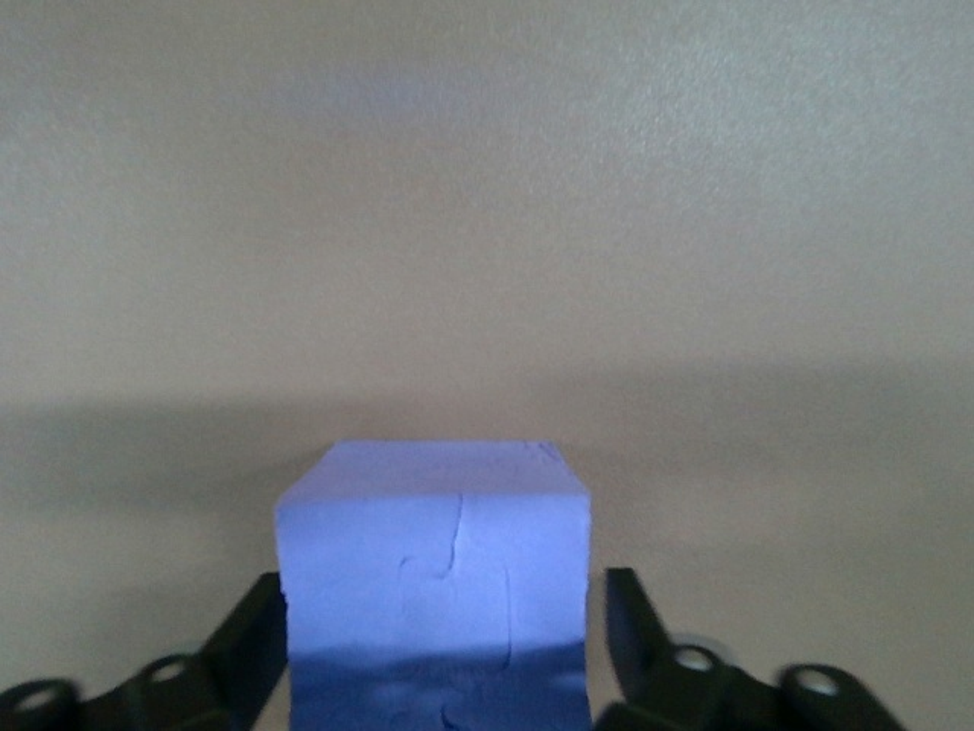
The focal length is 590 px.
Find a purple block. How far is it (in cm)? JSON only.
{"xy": [434, 556], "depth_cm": 11.7}
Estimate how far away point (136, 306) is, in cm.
16.4
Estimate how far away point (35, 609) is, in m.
0.176
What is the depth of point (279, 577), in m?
0.143
